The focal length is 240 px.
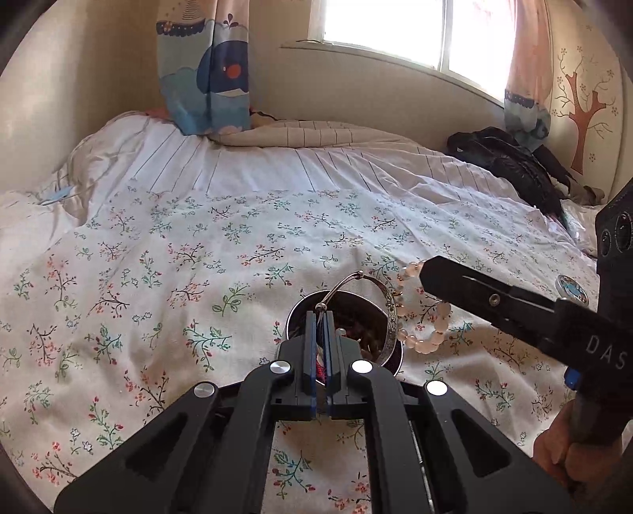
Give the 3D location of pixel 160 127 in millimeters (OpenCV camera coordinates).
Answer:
(-461, -391, 549)

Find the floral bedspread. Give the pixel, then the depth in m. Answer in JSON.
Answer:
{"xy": [198, 277], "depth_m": 0.251}

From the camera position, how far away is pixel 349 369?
0.258 feet

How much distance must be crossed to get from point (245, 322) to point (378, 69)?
3.551ft

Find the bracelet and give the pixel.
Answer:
(429, 343)

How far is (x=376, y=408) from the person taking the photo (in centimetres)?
5.8

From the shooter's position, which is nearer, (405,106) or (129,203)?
(129,203)

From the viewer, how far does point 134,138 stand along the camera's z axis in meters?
0.46

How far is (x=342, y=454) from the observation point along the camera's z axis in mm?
137

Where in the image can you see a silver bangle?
[390,312]

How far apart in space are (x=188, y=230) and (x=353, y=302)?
27.9cm

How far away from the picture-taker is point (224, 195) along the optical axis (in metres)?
0.48

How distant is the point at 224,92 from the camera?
0.65m

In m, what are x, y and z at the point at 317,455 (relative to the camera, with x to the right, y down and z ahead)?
(0.002, 0.145, 0.135)

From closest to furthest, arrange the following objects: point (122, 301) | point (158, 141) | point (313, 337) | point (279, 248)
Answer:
point (313, 337), point (122, 301), point (279, 248), point (158, 141)

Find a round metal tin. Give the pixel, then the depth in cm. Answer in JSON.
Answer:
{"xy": [298, 316], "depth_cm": 18.9}

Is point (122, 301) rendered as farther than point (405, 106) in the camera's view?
No

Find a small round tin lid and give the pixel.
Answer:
(572, 290)

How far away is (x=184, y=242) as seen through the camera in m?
0.33

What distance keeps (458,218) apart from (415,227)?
180 millimetres

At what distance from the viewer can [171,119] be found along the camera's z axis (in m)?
0.60

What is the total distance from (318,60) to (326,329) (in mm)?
1050
